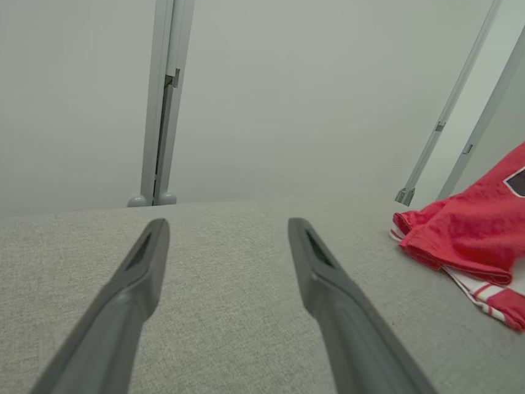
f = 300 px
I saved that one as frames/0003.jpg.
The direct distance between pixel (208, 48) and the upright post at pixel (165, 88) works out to 115 mm.
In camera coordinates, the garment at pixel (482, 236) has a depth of 378 mm.
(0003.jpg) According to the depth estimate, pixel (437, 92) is 1020 mm from the camera.
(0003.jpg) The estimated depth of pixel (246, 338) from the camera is 209 mm.
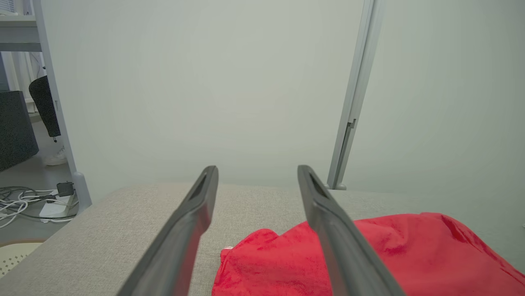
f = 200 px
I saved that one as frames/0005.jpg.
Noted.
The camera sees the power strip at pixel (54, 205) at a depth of 970 mm.
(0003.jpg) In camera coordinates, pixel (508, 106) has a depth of 981 mm.
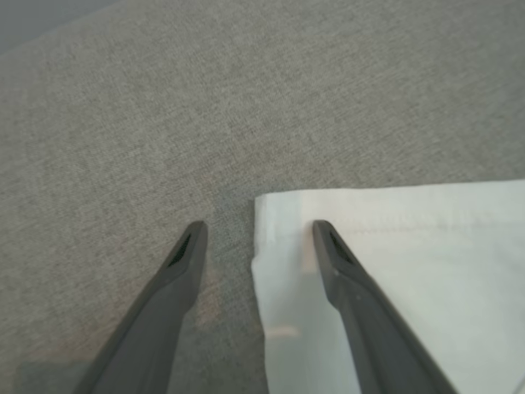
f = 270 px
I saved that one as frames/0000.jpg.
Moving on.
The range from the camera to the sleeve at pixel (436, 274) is 108 mm.
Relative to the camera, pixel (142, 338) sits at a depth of 64 mm.
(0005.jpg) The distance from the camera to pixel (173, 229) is 67 mm.
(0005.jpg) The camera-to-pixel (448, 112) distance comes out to 707 mm.
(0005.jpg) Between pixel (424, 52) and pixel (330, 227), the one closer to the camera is pixel (330, 227).
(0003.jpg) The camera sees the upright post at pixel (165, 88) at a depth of 557 mm.
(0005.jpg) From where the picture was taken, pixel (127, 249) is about 280 mm away.
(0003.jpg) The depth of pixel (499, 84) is 934 mm.
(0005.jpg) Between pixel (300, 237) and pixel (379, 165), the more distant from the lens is pixel (379, 165).
